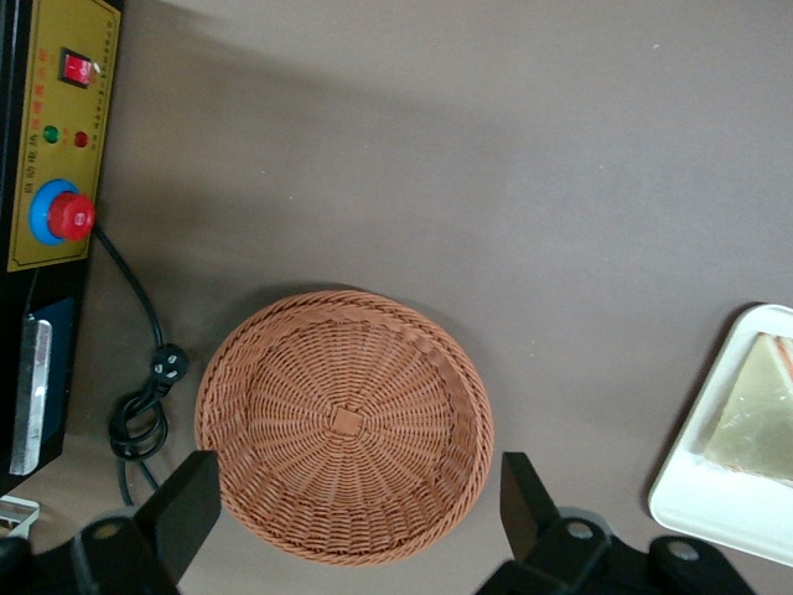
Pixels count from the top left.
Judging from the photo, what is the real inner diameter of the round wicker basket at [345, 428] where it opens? 10.7 inches
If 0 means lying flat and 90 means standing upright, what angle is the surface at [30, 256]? 86 deg
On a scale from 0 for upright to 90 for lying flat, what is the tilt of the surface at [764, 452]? 88 deg
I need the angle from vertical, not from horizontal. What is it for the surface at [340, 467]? 90 deg
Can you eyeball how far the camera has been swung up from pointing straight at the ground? 12 deg
